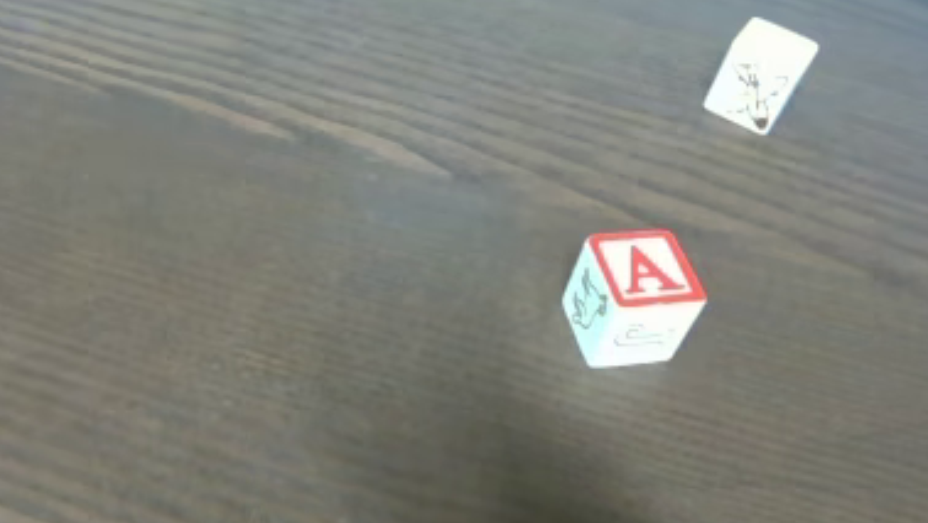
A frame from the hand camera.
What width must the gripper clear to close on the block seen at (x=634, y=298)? Around 4.3 centimeters across.
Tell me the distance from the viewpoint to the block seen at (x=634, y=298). Looks like 23.1 centimeters.
